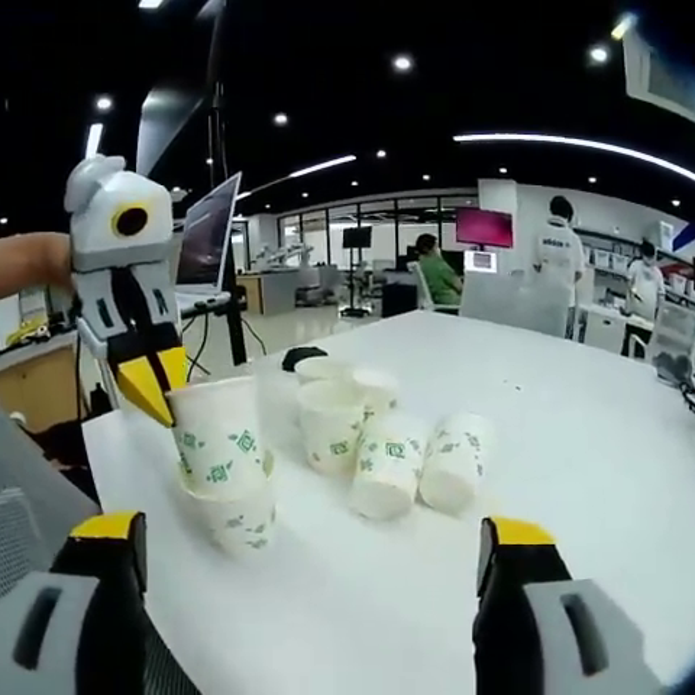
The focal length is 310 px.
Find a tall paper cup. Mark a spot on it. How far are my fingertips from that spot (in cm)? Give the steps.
Where the fingertips would meet: pixel (336, 495), depth ≈ 12.8 cm
Tall paper cup: pixel (320, 368), depth ≈ 37.4 cm
Forward = object depth - fingertip depth = 37.4 - 12.8 = 24.6 cm
Right of the fingertips ≈ 0.1 cm
Down from the fingertips ≈ -5.8 cm
Distance = sqrt(forward^2 + right^2 + down^2) = sqrt(24.6^2 + 0.1^2 + (-5.8)^2) = 25.3 cm
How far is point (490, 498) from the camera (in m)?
0.249
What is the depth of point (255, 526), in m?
0.203
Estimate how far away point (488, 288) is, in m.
0.985
